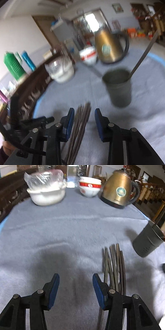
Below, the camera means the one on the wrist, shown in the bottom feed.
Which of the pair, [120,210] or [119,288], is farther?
[120,210]

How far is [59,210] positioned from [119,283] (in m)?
0.31

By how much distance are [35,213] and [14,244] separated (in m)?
0.15

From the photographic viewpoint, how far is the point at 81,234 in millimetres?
238

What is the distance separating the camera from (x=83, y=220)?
0.28 m

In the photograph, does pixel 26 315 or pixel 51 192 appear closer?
pixel 26 315

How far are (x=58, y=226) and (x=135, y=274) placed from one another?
26.5cm

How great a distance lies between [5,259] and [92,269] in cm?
23.2

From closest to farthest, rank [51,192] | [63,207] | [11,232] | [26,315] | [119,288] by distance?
[26,315] < [119,288] < [11,232] < [51,192] < [63,207]

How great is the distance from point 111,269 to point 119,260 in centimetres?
3.6

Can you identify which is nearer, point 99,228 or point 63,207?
point 99,228

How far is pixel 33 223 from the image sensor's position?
24.0cm

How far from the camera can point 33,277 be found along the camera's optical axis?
5.93 inches

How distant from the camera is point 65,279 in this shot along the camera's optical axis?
0.534 feet

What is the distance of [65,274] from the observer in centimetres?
16.8

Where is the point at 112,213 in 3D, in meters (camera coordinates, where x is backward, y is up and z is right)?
(-0.346, 0.156, 0.140)

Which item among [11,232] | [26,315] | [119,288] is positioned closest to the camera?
[26,315]

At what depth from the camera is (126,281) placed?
178 millimetres

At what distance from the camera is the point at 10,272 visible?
0.14m

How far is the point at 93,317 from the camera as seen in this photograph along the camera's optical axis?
0.13 metres

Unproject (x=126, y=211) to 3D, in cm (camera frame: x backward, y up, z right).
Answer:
(-39.9, 20.6, 24.6)

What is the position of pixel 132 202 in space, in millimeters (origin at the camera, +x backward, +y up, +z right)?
(-391, 278, 307)

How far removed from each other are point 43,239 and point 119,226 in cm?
26.9
